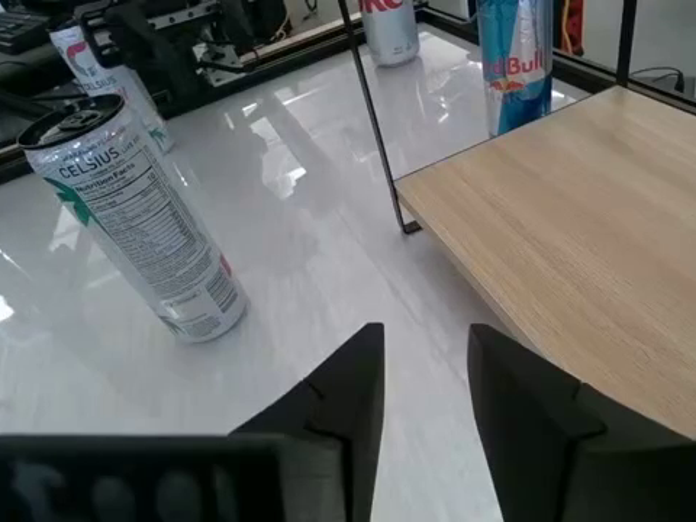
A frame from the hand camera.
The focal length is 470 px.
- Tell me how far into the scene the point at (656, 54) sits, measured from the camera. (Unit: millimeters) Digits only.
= 2468
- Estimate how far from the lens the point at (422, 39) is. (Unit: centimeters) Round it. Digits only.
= 68
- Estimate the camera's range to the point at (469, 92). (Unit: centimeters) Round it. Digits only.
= 52
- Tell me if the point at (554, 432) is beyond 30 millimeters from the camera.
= yes
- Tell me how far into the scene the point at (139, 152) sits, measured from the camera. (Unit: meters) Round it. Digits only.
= 0.26
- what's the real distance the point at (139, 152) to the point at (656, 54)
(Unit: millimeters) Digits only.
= 3073
